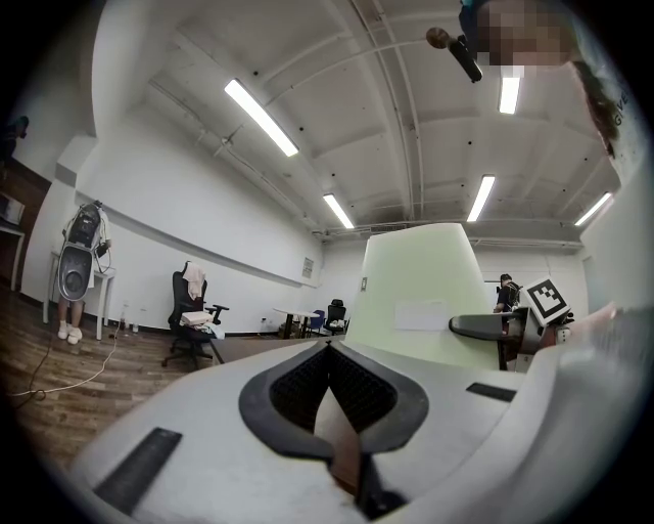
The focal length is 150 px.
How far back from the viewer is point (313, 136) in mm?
2189

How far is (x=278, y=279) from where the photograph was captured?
3.802 meters

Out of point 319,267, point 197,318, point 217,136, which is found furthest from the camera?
point 319,267

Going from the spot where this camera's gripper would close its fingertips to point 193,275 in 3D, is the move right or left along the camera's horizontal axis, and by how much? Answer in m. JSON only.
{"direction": "left", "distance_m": 1.729}

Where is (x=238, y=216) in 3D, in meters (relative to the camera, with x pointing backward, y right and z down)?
(-2.779, -1.796, -0.913)

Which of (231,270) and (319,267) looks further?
(319,267)

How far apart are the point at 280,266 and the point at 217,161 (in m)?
2.699

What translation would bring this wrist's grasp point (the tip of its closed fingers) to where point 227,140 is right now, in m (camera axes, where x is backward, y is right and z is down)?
(-1.593, -1.510, -1.861)

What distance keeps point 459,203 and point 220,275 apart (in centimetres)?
557.6

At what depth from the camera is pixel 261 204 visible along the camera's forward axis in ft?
10.589

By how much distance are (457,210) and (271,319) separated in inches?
219.19

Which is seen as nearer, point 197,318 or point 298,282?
point 197,318

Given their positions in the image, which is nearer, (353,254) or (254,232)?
(254,232)

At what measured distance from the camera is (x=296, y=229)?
429.3 centimetres

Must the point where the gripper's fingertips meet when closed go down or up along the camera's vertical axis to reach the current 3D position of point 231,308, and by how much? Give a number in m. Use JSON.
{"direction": "down", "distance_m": 0.879}

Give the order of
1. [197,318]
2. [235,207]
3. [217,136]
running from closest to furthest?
[197,318]
[217,136]
[235,207]

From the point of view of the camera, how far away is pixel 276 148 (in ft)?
7.751

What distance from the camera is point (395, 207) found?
3.623 m

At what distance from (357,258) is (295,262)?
1.916 metres

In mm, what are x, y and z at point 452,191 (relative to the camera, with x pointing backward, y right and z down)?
(-2798, 2833, -1605)

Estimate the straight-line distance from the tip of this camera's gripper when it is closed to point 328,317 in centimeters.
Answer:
447.5

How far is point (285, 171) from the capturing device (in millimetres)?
2892

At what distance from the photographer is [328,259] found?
529.4 cm

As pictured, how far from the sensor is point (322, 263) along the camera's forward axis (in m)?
5.350

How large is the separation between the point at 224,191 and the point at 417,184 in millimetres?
3907

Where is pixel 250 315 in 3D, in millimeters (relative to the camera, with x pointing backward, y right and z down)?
(-3100, -1706, 1187)

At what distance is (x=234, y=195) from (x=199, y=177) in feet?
2.463
